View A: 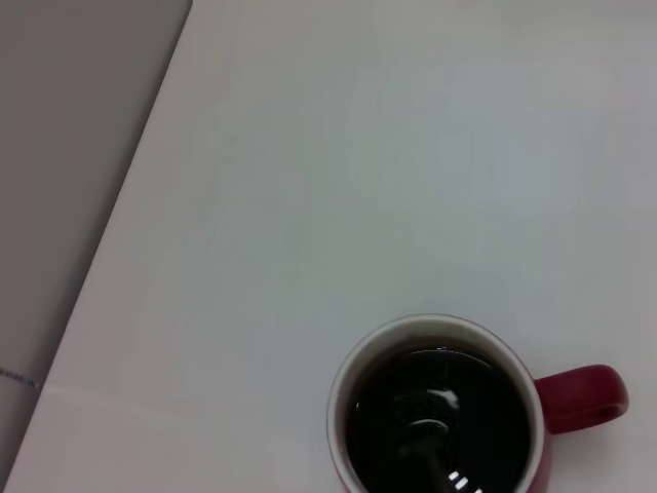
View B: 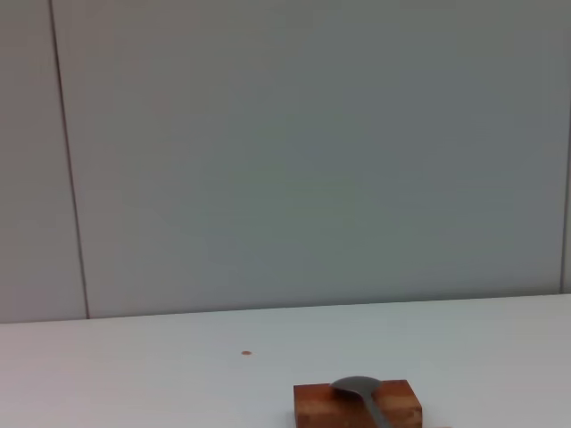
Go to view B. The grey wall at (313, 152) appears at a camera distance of 43.8 cm.
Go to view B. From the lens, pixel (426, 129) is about 43.6 cm away.
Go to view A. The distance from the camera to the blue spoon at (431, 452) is 26.6 cm.
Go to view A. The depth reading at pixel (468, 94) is 38.5 cm.
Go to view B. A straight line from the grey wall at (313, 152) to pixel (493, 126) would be 14.5 cm long.
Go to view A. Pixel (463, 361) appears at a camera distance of 27.8 cm.
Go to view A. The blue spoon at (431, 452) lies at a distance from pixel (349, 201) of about 16.0 cm.
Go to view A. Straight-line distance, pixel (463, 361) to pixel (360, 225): 11.6 cm.
